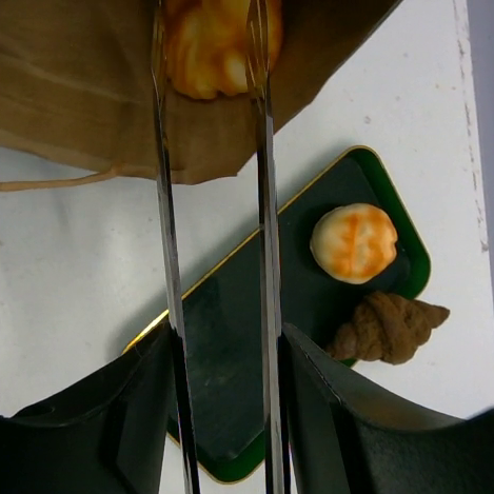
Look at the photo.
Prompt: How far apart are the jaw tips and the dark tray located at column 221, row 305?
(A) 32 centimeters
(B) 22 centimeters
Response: (B)

